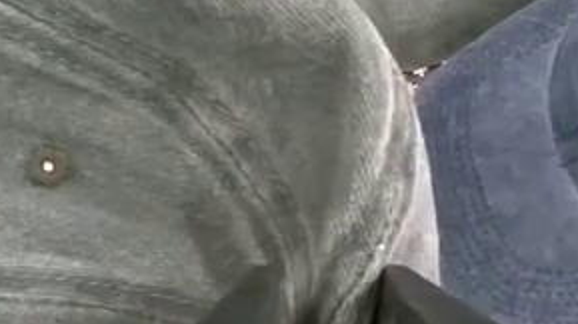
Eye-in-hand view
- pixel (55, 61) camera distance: 0.113 meters
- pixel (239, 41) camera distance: 0.109 meters
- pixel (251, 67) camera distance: 0.111 meters
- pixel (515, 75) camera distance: 0.282 meters
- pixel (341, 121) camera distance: 0.109 meters
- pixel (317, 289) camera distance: 0.109 meters
